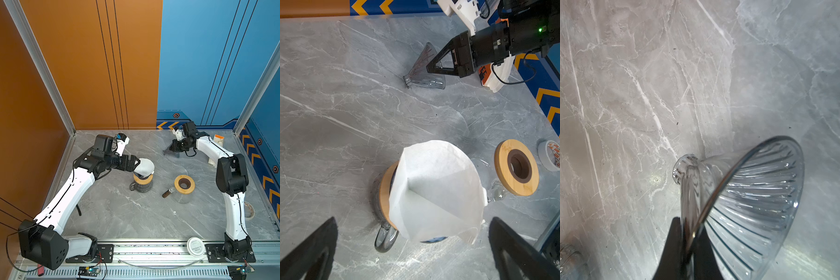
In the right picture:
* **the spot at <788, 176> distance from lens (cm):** 14.5
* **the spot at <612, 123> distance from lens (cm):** 22.6
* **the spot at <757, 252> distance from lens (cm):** 15.0
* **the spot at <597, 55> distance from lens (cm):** 24.8
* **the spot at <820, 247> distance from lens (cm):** 13.7
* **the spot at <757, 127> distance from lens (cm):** 15.8
